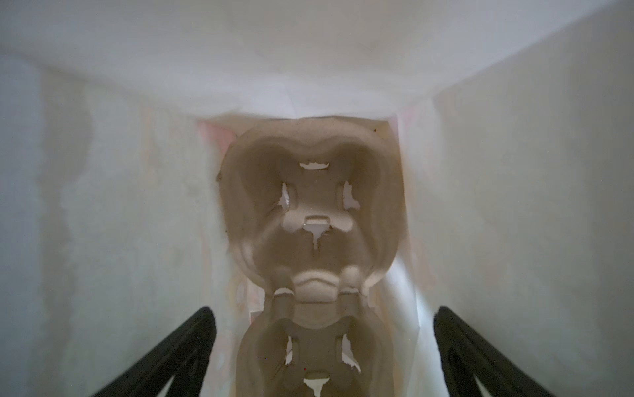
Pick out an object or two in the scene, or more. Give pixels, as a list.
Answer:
- brown pulp cup carrier (312, 206)

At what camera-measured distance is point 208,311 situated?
9.1 cm

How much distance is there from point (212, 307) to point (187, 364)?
0.180 ft

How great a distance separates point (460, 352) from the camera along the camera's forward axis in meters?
0.077

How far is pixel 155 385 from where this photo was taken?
6.4 centimetres

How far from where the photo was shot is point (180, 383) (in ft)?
0.257

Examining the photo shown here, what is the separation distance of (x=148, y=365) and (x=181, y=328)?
1.4 cm

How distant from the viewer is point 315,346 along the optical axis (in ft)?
0.462

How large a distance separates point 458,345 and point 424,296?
0.060 metres

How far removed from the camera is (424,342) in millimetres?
132

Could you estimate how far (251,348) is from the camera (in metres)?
0.132

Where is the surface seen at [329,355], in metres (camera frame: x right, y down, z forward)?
(0.003, 0.098, 0.142)

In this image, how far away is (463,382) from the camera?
0.079 m

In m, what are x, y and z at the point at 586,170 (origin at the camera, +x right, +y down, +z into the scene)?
(0.088, -0.007, 0.075)

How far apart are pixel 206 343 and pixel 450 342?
0.095 m
